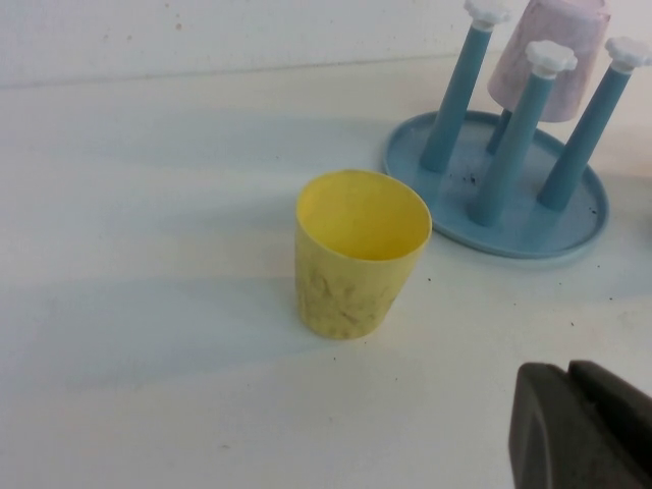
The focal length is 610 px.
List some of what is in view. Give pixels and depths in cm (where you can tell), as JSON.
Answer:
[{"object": "cup stand", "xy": [509, 229], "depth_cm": 49.9}, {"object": "yellow cup", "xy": [358, 255]}, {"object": "pink cup", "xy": [563, 102], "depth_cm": 49.9}]

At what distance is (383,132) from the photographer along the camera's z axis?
587 mm

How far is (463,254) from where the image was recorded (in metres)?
0.476

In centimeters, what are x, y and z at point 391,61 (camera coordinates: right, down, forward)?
(7.8, -21.4, 69.0)

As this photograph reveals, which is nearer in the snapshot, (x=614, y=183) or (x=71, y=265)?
(x=71, y=265)

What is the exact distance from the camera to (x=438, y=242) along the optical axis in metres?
0.483

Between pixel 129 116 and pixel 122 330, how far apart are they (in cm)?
24.1

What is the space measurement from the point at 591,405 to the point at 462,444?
283 mm

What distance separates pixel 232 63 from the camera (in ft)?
2.040

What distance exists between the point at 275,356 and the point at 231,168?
19.4cm

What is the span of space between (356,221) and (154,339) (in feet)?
0.487

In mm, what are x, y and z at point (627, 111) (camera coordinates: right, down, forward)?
(333, -155, 678)

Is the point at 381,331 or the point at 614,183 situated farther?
the point at 614,183

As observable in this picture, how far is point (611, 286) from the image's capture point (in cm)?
47.2

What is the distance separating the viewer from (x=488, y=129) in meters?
0.609

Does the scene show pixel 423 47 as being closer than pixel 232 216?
No

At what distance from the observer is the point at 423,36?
68.1 centimetres

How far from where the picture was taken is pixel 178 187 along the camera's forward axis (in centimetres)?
49.0
